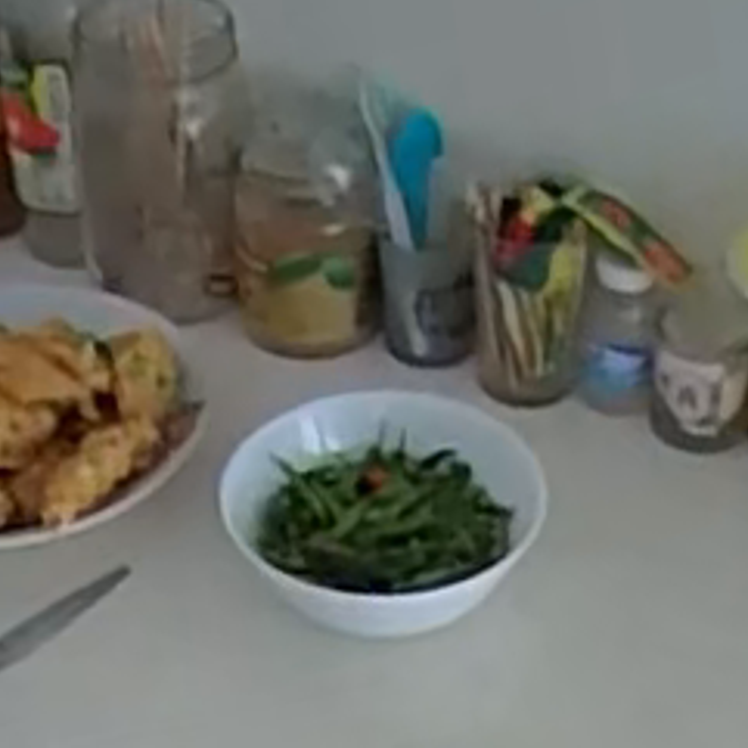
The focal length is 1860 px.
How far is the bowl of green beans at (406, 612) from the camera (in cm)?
87.1
